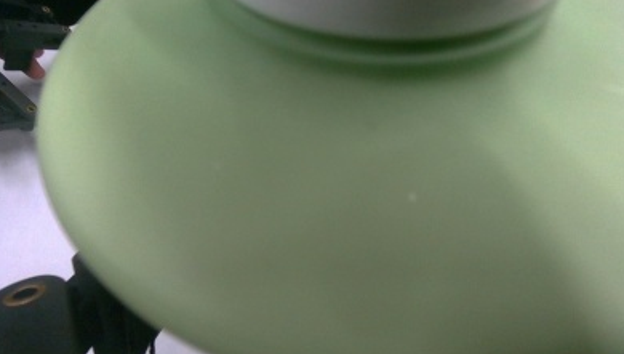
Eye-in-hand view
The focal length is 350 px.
What's the camera depth reading for the point at (2, 241)? 23.0 cm
How do the point at (45, 36) and the point at (13, 249) compare, which is closer to the camera? the point at (13, 249)
I want to know how far the point at (10, 258) is from the camera. 22.2 cm
The point at (52, 244): less than 47 cm from camera? yes
Need depth of the point at (24, 135) from the camera. 28.8 cm
is the camera less than 11 cm away from the point at (31, 146) no
